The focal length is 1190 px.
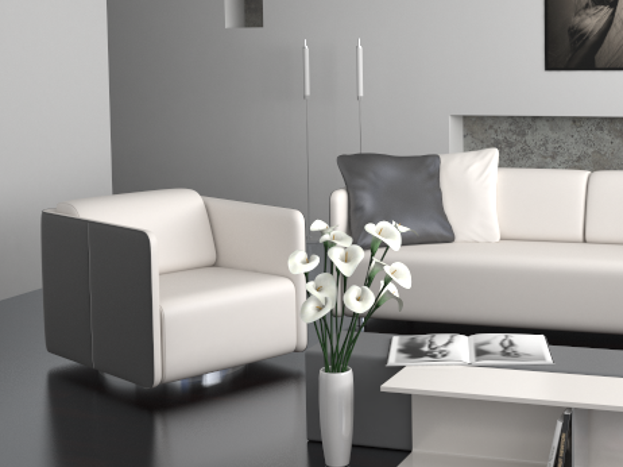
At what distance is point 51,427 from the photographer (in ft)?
14.7

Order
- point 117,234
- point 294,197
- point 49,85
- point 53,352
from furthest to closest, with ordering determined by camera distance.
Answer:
point 294,197 → point 49,85 → point 53,352 → point 117,234

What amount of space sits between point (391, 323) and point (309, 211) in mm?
2552

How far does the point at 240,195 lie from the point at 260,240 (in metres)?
3.54

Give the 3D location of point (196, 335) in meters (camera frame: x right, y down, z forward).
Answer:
(-0.44, 0.39, 4.77)

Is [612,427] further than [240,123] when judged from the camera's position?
No

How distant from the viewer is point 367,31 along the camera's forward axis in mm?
8107

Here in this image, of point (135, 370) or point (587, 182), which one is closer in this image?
point (135, 370)

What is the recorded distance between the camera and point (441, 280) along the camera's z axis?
549 cm

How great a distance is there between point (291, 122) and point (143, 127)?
1242 mm

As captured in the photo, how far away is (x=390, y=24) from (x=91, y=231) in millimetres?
3687

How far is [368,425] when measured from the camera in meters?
4.08

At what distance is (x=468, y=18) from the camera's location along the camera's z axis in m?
7.77

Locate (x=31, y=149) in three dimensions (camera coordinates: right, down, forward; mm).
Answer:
(-1553, -481, 6829)

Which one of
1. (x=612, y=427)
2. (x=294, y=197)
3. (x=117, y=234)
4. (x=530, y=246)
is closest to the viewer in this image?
(x=612, y=427)

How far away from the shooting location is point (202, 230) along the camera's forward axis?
5459 mm

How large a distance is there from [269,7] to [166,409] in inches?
174

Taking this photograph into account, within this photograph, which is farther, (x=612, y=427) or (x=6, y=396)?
(x=6, y=396)

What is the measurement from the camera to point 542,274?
17.4ft

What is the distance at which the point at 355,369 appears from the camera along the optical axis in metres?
4.07

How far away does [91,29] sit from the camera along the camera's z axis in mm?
7224

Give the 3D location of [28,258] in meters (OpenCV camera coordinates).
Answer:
(-1.56, 0.13, 6.88)

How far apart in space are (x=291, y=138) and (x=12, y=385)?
151 inches
